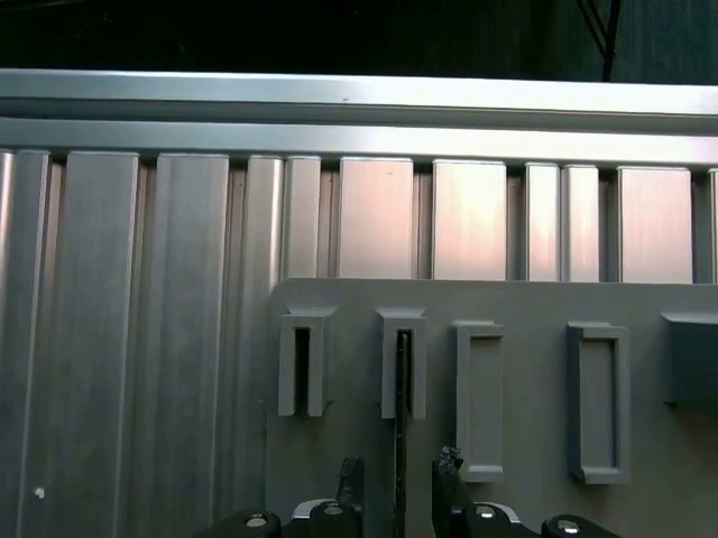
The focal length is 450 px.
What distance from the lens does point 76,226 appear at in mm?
188

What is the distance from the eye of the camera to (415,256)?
0.19m

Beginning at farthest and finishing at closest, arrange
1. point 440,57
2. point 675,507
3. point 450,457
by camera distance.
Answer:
point 440,57, point 675,507, point 450,457

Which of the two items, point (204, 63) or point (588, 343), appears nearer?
point (588, 343)

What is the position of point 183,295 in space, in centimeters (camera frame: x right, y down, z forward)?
(-7.3, 0.9, 18.6)

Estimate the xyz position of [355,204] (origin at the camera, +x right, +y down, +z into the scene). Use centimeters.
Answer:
(-0.1, -3.0, 18.8)

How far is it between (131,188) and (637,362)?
0.22 m

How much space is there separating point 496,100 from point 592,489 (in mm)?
165

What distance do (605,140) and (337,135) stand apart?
0.12 m

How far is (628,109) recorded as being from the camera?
18.9 centimetres

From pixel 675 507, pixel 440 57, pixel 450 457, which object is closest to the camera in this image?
pixel 450 457

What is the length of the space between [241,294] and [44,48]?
4.065 feet

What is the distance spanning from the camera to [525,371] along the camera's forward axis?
0.583 feet

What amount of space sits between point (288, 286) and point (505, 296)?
3.46 inches

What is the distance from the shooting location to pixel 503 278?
186 millimetres

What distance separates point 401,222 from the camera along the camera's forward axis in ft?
0.61

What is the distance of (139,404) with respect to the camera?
0.602 feet

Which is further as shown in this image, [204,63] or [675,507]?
[204,63]

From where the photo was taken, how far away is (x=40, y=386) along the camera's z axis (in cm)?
18.3

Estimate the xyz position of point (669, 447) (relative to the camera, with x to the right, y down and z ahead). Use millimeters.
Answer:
(125, 70, 177)

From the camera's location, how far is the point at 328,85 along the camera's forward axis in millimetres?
190

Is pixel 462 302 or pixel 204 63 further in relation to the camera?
pixel 204 63

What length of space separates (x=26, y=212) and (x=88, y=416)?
0.09 m
